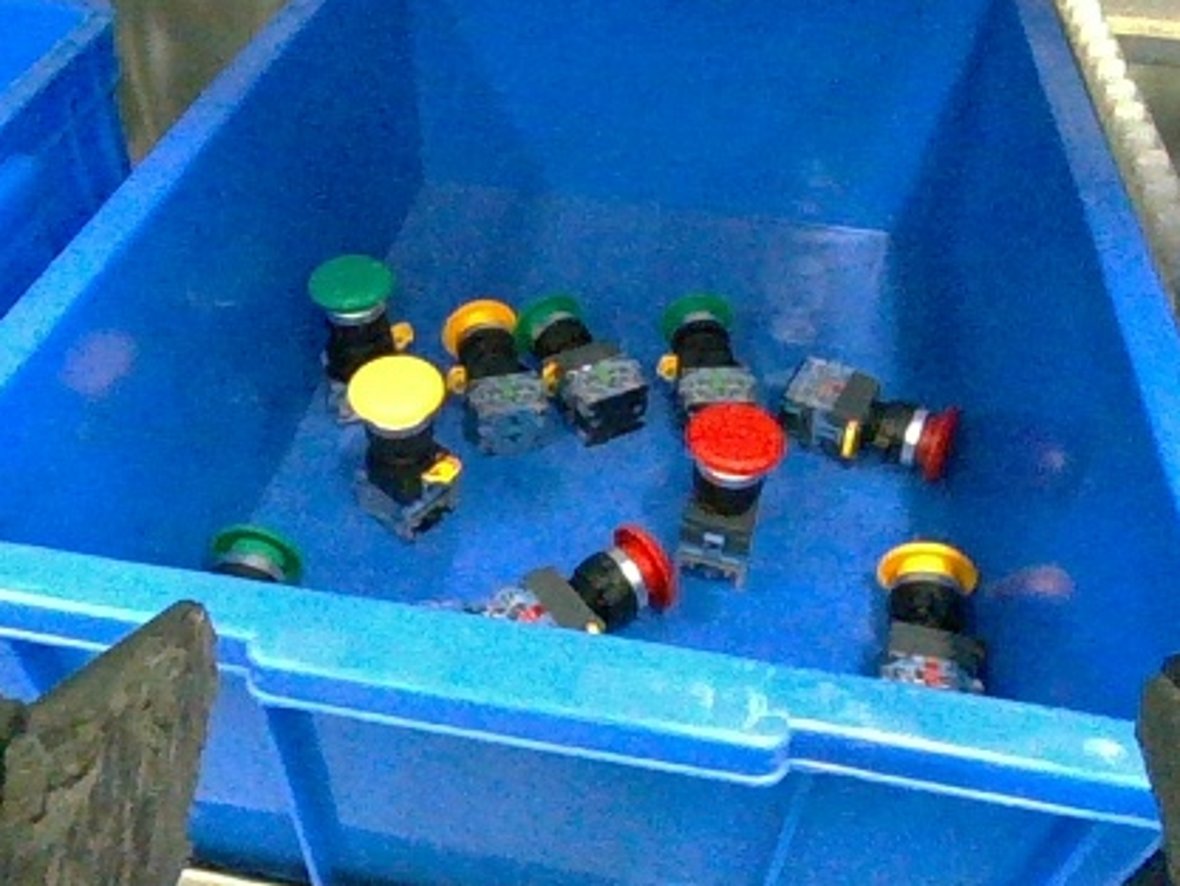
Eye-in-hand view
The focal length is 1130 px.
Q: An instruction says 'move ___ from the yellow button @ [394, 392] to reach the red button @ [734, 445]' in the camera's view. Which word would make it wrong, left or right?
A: Left
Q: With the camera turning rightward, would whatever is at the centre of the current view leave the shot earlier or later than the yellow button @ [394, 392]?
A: Later
